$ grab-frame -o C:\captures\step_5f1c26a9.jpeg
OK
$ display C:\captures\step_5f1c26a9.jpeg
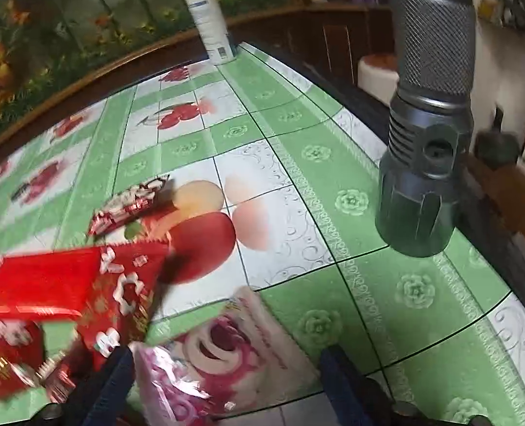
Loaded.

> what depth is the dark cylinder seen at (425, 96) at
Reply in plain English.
Along the camera's viewing axis, the dark cylinder seen at (425, 96) is 9.3 cm out.
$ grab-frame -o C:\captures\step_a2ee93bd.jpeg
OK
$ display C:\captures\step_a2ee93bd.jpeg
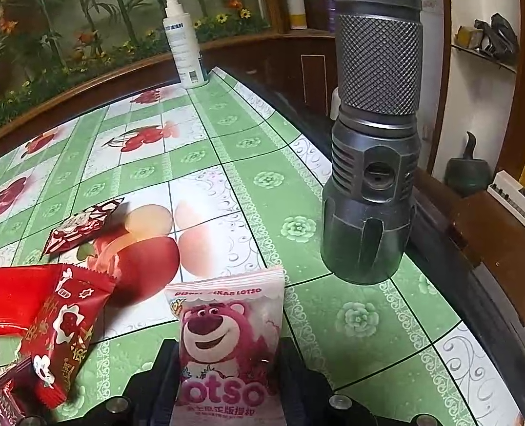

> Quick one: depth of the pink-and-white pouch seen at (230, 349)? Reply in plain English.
Seen from the camera, the pink-and-white pouch seen at (230, 349) lies at a depth of 10.2 cm.
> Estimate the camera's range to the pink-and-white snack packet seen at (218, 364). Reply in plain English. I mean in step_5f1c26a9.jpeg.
The distance between the lens and the pink-and-white snack packet seen at (218, 364) is 9.7 cm.
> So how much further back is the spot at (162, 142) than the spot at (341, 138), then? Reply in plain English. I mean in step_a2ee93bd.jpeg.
The depth gap between the spot at (341, 138) and the farther spot at (162, 142) is 19.0 cm.
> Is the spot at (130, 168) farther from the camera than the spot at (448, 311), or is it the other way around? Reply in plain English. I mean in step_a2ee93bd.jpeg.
Of the spot at (130, 168) and the spot at (448, 311), the one sitting further away is the spot at (130, 168).
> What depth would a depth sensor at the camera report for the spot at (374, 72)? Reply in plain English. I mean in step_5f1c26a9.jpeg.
Measured from the camera, the spot at (374, 72) is 89.5 cm away.
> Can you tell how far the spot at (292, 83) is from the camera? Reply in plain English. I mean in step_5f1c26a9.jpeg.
The z-distance from the camera to the spot at (292, 83) is 31.1 cm.
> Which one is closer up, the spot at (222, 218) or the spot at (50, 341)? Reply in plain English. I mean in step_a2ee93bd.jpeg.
Looking at the spot at (222, 218) and the spot at (50, 341), what sits nearer the lens is the spot at (50, 341).
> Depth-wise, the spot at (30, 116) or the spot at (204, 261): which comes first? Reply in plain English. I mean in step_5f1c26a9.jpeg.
Of the spot at (204, 261) and the spot at (30, 116), the one nearer the lens is the spot at (204, 261).
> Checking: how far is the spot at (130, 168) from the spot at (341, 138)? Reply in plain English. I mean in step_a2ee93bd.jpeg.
The distance of the spot at (130, 168) from the spot at (341, 138) is about 22.0 cm.
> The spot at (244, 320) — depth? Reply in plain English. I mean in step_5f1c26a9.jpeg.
Relative to the camera, the spot at (244, 320) sits at a depth of 12.4 cm.
